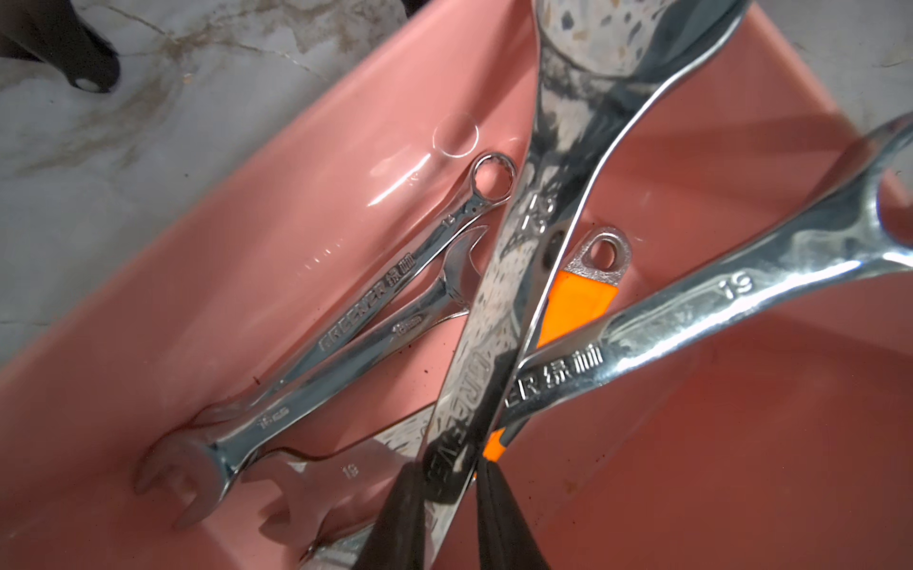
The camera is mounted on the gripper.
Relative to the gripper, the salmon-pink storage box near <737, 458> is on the right.
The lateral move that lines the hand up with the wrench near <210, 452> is 91 millimeters to the left.
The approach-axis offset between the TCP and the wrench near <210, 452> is 20 millimeters.
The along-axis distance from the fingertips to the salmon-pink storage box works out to 13 millimeters.
